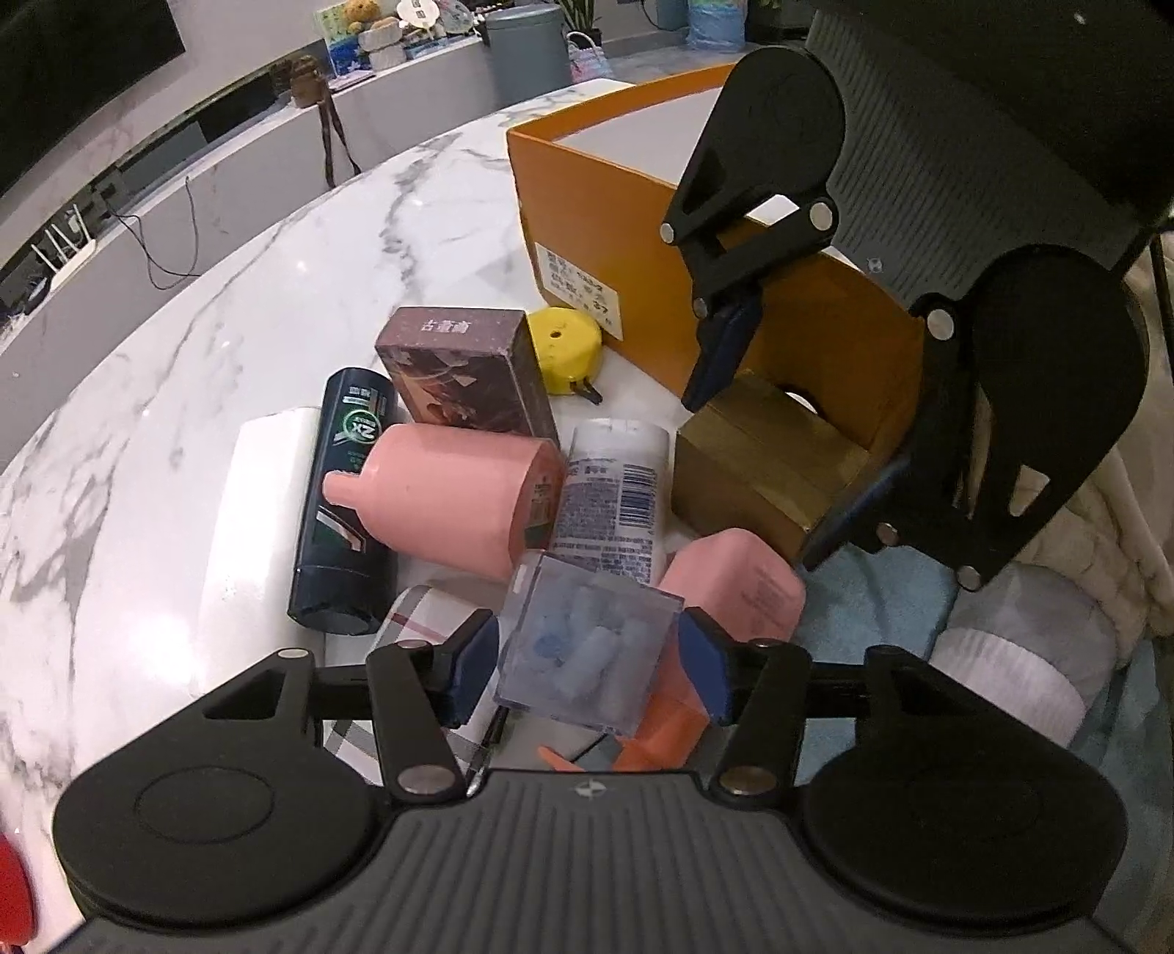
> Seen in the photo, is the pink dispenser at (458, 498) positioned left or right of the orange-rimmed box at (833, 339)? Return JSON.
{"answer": "left"}
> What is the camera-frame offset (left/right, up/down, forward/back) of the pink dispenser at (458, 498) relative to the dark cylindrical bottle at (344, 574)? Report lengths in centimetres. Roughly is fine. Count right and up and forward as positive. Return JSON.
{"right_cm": 5, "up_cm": 3, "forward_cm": -1}
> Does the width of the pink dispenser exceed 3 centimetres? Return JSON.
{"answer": true}
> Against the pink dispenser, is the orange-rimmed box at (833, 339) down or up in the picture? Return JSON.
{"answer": "up"}
